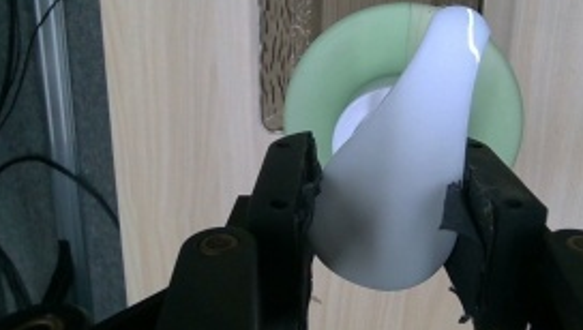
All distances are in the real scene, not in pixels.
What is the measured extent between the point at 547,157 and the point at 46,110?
4.131ft

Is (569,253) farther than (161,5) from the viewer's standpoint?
No

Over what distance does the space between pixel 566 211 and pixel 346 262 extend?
1.181 ft

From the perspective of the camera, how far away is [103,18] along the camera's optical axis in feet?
1.493

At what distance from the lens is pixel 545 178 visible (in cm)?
37.9

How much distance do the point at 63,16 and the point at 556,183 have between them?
1.193 m

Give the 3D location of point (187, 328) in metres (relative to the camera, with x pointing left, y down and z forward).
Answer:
(0.012, 0.019, 0.056)

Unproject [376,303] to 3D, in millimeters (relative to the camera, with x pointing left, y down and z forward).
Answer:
(-85, 138, 463)

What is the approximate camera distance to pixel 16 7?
121.7 centimetres

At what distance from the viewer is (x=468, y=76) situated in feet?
0.288

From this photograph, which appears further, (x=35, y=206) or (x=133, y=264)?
(x=35, y=206)

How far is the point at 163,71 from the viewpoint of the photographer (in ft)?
1.493

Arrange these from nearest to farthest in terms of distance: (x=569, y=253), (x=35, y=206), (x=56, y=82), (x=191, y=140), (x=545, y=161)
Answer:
(x=569, y=253), (x=545, y=161), (x=191, y=140), (x=56, y=82), (x=35, y=206)

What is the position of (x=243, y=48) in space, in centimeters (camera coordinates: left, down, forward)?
(4.3, -10.6, 42.4)

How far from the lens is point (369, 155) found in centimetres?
9.3

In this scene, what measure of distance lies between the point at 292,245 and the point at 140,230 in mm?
473

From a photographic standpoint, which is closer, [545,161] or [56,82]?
[545,161]

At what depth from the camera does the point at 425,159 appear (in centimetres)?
9.1

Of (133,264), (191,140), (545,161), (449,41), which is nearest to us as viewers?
(449,41)

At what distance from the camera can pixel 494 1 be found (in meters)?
0.350

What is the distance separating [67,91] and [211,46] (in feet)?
3.134

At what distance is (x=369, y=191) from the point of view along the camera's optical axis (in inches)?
3.71

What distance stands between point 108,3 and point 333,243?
1.400 feet
